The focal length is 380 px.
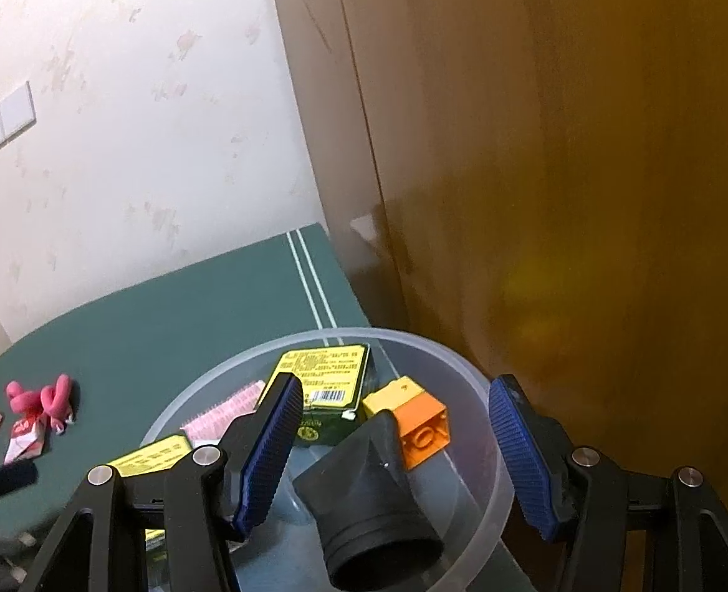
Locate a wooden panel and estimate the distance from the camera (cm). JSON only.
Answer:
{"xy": [610, 138], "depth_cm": 7.6}

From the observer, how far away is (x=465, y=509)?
0.171m

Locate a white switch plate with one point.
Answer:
(5,118)

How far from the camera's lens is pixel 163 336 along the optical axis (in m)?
0.356

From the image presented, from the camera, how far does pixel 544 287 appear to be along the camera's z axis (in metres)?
0.130

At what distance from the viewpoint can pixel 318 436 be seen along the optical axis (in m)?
0.214

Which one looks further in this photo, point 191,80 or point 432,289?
point 191,80

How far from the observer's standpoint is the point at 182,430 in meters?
0.226

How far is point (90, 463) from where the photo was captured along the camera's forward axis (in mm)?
251

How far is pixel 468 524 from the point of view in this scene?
0.531 feet

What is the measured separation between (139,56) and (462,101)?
647 mm

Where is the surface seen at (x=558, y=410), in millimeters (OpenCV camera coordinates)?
(83, 51, 146)

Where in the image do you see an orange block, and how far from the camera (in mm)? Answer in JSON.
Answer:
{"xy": [417, 422], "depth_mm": 189}

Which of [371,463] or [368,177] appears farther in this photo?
[368,177]

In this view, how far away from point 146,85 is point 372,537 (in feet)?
2.320

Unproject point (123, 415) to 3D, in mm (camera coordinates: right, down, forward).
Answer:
(-225, 112, 294)

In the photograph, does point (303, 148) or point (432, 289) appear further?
point (303, 148)

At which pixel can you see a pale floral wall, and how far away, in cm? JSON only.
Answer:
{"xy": [112, 75], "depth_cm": 48.0}

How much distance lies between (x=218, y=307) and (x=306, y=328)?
10.6 centimetres

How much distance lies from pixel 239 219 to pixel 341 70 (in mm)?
458

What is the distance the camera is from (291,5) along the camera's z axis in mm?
381
